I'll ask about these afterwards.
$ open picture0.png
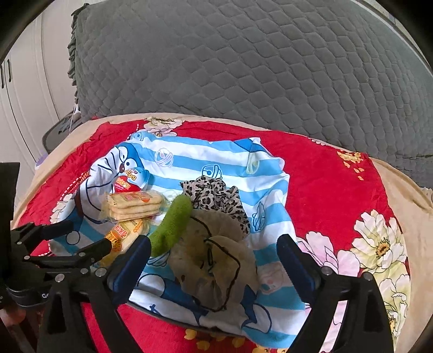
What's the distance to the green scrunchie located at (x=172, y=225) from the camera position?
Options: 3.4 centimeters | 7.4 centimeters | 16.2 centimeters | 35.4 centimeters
16.2 centimeters
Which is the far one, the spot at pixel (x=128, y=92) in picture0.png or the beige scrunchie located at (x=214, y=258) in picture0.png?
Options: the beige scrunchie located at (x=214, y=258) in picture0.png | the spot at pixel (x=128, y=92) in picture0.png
the spot at pixel (x=128, y=92) in picture0.png
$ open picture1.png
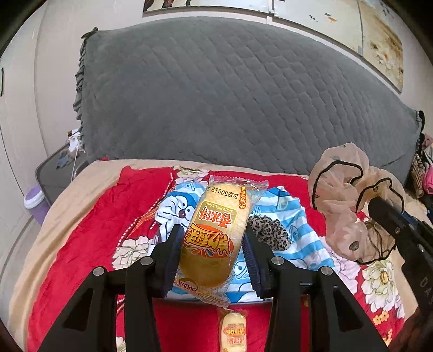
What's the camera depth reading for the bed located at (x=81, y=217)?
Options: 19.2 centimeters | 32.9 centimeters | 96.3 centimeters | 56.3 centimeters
32.9 centimeters
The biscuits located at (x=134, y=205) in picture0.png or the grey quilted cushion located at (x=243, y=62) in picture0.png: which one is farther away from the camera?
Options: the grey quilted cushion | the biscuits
the grey quilted cushion
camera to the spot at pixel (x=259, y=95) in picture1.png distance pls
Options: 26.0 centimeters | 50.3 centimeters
50.3 centimeters
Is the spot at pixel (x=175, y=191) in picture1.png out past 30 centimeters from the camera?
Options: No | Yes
Yes
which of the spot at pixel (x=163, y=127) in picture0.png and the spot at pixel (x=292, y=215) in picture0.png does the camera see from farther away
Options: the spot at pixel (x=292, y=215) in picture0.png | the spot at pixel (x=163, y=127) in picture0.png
the spot at pixel (x=163, y=127) in picture0.png
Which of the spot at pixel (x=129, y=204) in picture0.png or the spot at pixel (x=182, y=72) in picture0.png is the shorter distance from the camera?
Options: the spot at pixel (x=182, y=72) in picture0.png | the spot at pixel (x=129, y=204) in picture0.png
the spot at pixel (x=129, y=204) in picture0.png
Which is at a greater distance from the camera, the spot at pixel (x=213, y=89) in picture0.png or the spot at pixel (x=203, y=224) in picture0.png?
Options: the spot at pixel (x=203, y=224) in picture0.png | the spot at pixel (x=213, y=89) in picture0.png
the spot at pixel (x=213, y=89) in picture0.png
